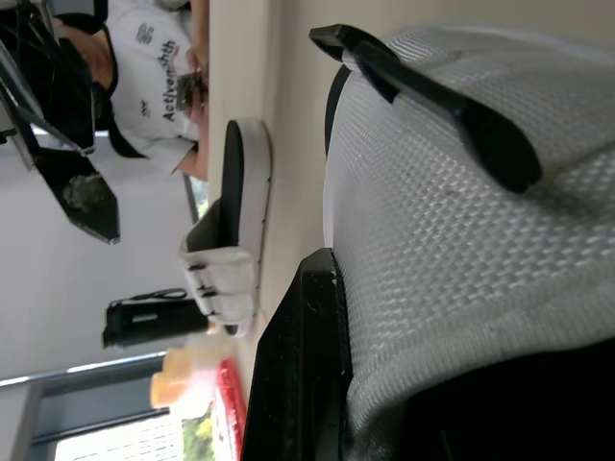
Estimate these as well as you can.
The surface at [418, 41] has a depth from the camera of 0.083 m.
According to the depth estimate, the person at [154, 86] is 0.986 m from the camera.
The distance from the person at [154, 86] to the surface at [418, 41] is 1.055 m.
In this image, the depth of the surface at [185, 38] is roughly 0.940 m.
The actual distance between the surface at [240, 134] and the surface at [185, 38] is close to 0.777 m.
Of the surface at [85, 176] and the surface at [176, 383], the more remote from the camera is the surface at [176, 383].
